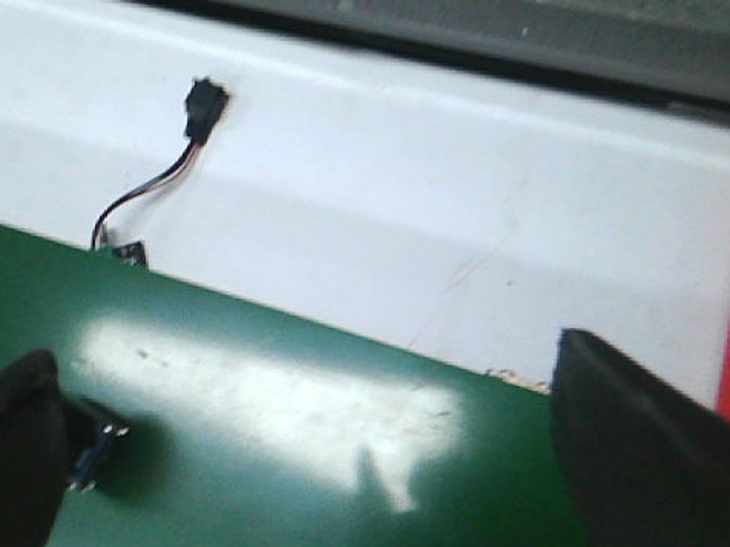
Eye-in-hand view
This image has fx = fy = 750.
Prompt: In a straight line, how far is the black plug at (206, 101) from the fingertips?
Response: approx. 13.6 inches

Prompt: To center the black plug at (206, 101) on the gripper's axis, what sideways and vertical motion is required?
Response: 2.4 inches left, then 1.4 inches down

